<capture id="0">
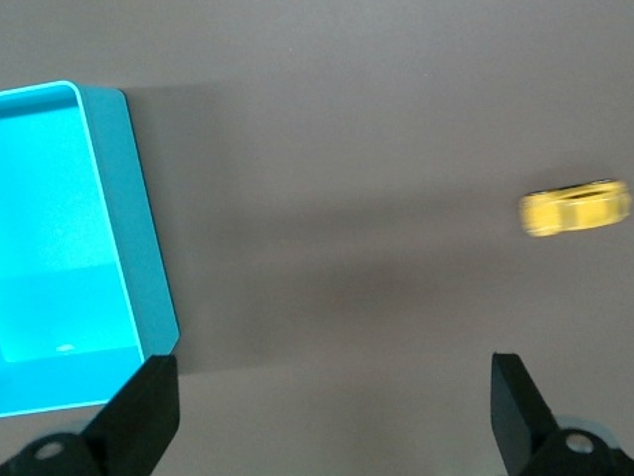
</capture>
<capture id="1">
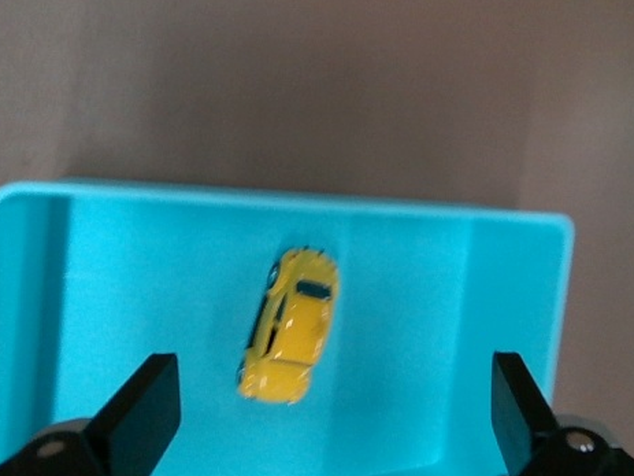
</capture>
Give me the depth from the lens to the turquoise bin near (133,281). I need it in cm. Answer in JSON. {"answer_cm": 33.4}
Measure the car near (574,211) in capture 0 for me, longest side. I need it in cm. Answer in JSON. {"answer_cm": 12.3}
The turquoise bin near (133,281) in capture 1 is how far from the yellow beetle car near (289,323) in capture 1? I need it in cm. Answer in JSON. {"answer_cm": 10.2}
